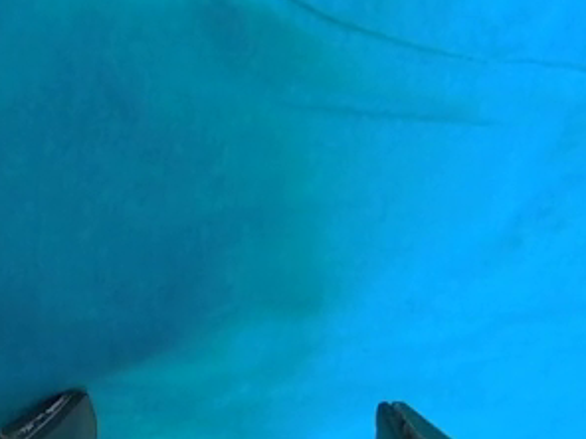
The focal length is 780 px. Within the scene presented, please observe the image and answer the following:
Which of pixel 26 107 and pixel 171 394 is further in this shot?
pixel 171 394

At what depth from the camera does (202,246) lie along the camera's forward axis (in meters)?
0.146

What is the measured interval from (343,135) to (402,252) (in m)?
0.036

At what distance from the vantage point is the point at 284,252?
0.519 feet

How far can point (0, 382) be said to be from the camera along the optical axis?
0.135m

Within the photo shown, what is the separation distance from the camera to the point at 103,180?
0.130m

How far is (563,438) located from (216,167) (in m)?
0.186

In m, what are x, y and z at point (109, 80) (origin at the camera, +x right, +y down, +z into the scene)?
(-0.029, -0.021, 0.123)

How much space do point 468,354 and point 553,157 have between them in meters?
0.056

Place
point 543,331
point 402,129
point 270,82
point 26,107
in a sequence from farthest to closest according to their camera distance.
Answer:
point 543,331 → point 402,129 → point 270,82 → point 26,107

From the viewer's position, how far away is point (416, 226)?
17.7 centimetres

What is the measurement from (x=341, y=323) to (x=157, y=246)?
5.4 centimetres

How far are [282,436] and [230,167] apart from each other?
0.072 meters

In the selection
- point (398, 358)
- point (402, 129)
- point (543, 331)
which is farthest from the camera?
point (543, 331)

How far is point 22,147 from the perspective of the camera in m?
0.120

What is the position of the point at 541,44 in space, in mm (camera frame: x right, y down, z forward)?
(53, -37, 174)

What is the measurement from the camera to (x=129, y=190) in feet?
0.437

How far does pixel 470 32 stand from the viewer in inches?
6.33

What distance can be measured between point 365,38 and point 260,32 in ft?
0.072

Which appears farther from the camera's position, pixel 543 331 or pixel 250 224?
pixel 543 331

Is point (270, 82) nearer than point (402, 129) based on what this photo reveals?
Yes

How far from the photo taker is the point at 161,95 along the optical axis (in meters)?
0.130

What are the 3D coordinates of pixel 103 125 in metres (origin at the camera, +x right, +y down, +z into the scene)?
(-0.030, -0.015, 0.126)
